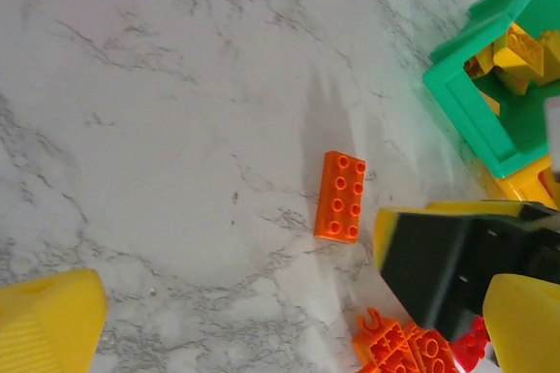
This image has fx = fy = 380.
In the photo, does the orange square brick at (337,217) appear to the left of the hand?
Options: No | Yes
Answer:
No
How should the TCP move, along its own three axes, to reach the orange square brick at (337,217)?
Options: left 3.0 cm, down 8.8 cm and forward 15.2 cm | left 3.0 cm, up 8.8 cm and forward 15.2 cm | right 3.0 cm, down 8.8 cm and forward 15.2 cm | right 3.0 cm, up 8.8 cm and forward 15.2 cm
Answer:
right 3.0 cm, down 8.8 cm and forward 15.2 cm
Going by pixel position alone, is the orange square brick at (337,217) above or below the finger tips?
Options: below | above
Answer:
above
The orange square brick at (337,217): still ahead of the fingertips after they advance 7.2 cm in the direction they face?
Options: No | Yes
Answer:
Yes
